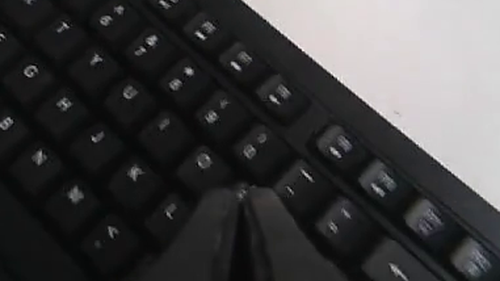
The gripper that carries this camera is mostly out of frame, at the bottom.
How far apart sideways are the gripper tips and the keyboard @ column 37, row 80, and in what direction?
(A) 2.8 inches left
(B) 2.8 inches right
A
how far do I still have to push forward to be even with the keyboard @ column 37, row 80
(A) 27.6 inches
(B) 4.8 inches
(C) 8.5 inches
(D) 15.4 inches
B
